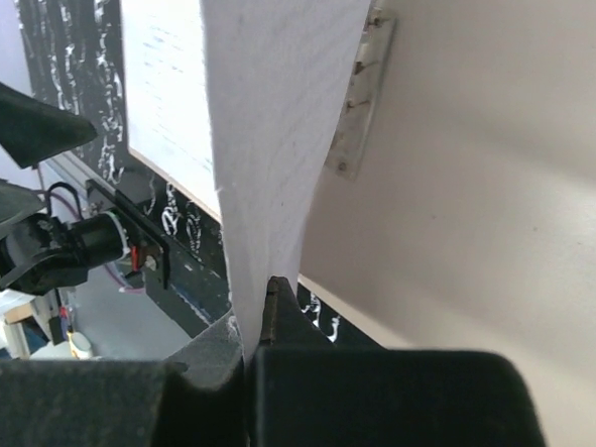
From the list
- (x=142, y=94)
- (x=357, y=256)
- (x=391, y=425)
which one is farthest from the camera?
(x=142, y=94)

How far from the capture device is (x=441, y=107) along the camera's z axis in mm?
225

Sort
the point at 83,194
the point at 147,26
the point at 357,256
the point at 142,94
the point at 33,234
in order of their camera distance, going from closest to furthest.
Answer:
the point at 357,256, the point at 147,26, the point at 142,94, the point at 33,234, the point at 83,194

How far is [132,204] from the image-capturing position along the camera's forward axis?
1.743 ft

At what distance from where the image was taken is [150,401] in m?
0.032

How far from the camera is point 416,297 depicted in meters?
0.273

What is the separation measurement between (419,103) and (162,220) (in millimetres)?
337

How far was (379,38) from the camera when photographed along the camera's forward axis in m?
0.236

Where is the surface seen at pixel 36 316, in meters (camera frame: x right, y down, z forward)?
(-0.646, 0.230, 1.057)

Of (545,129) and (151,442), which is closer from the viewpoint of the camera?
(151,442)

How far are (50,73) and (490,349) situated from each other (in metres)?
0.617

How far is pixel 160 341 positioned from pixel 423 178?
487 mm

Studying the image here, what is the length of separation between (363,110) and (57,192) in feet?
1.959

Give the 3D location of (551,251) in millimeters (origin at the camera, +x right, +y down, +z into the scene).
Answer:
(121, 14, 209)

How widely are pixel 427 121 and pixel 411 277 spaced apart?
9.6 centimetres

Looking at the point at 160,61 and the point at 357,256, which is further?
the point at 160,61

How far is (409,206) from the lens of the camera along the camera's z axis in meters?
0.256

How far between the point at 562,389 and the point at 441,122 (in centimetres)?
15.3

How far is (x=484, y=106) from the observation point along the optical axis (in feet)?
0.690

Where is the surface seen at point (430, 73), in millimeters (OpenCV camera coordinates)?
(67, -76, 223)

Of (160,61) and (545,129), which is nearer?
(545,129)

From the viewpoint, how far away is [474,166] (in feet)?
0.731

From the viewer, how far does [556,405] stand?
231 mm
